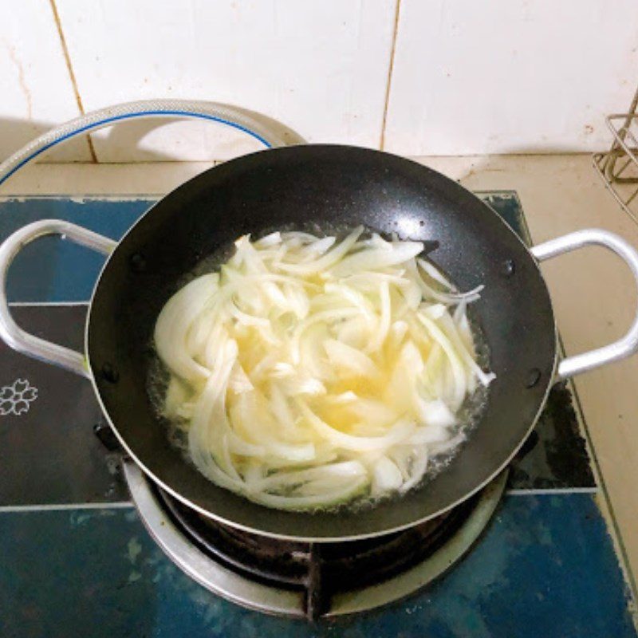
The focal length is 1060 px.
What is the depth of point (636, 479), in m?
0.773
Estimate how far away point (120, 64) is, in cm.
85.3
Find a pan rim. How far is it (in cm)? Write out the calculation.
Position in the image: (320, 537)
Edge pixels: (91, 380), (553, 377)
Apparent span = sqrt((553 - 91)^2 + (380 - 377)^2) = 462 px
Physical span: about 27.4 cm
Depth = focal length * physical span / apparent span = 1060 * 27.4 / 462 = 62.9 cm
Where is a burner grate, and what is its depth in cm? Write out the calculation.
Position in the image: (317, 557)
Edge pixels: (199, 548), (439, 548)
Apparent span = 439 - 199 = 240 px
Physical span: about 15.5 cm
Depth = focal length * physical span / apparent span = 1060 * 15.5 / 240 = 68.5 cm
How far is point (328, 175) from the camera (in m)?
0.823
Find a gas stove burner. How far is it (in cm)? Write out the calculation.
Position in the image: (309, 562)
Edge pixels: (155, 540), (455, 559)
Apparent span = sqrt((455 - 155)^2 + (559 - 540)^2) = 301 px
Physical span: about 19.4 cm
Depth = focal length * physical span / apparent span = 1060 * 19.4 / 301 = 68.3 cm
